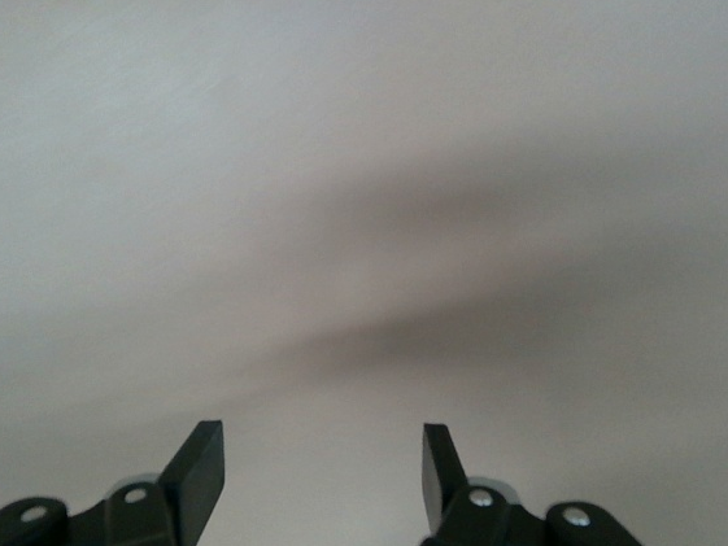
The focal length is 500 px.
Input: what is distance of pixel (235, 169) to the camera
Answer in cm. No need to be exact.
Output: 23 cm.
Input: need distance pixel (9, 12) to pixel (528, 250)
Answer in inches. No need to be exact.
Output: 10 in.
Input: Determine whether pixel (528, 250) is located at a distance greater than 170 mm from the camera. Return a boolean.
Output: True
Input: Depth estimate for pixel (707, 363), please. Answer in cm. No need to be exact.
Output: 27 cm.
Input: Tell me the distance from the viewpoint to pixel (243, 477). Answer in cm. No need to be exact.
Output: 28 cm.
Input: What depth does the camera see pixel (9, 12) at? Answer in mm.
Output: 213 mm.
